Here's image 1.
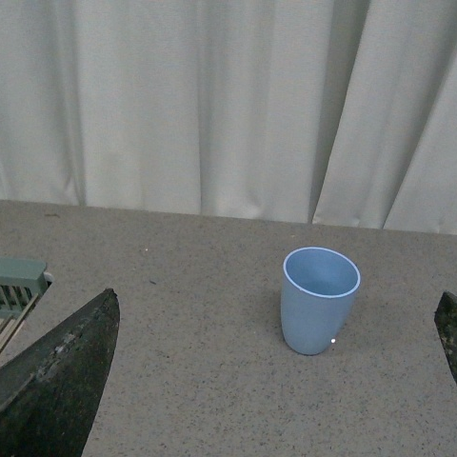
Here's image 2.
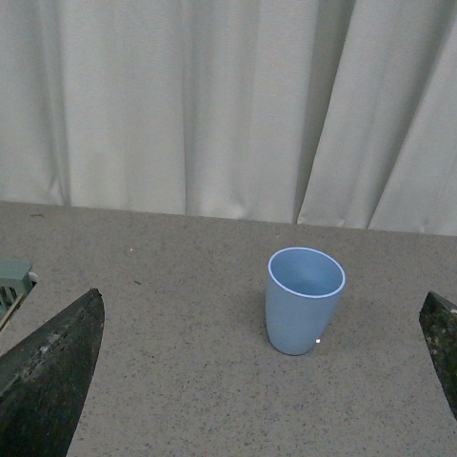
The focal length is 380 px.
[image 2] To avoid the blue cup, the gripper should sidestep left.
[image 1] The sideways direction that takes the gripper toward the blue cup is right.
